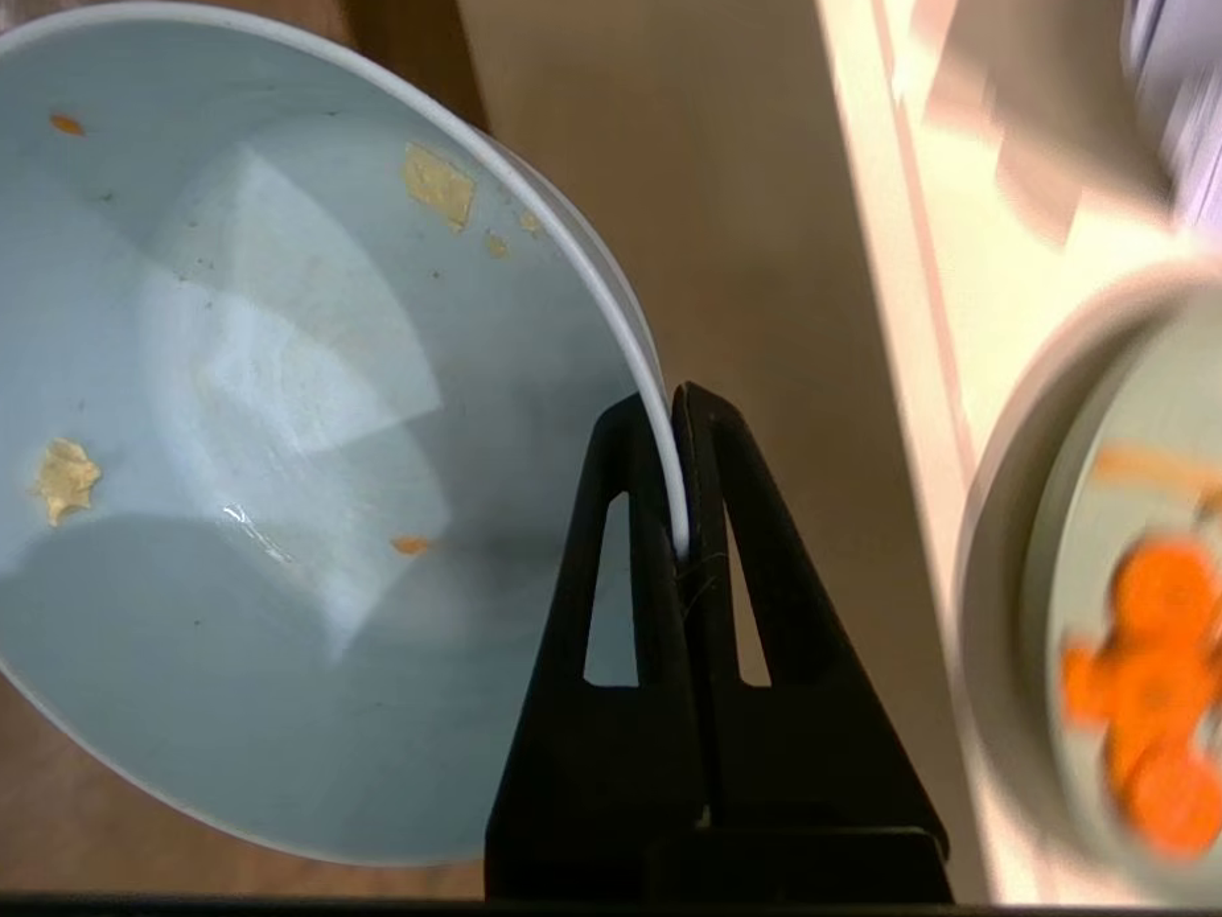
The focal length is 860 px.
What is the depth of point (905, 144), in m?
0.23
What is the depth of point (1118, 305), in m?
0.26
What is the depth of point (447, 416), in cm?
15.9
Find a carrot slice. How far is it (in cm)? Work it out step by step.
Pixel: (1168, 575)
Opposite edges: (1165, 537), (1165, 642)
Apparent span = 642 - 537 = 105 px
Actual span ≈ 3.2 cm
Depth = focal length · actual span / apparent span = 860 · 3.2 / 105 = 26.2 cm
